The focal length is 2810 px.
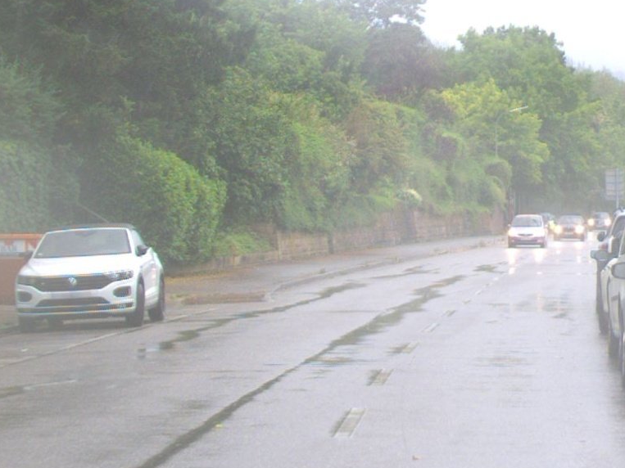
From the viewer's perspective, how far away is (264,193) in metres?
71.5

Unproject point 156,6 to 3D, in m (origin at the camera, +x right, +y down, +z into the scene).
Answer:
(-3.54, -5.13, 63.72)

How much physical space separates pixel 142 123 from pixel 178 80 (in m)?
2.38

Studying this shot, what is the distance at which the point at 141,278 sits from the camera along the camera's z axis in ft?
131

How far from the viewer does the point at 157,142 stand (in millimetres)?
63661

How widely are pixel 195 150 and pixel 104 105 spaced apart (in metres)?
2.56

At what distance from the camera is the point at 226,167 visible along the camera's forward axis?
68179 mm

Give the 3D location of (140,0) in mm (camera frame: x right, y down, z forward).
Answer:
(-3893, -5255, 63702)

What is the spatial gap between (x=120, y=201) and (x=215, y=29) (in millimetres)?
5402

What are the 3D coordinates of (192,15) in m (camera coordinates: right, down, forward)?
(-2.76, -4.99, 64.60)

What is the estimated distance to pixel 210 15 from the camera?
64.8m

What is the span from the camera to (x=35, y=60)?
63150 millimetres

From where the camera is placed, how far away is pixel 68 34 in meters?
64.6

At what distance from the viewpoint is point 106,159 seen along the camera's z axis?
210 feet

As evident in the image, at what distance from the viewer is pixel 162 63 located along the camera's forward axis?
65.8 metres
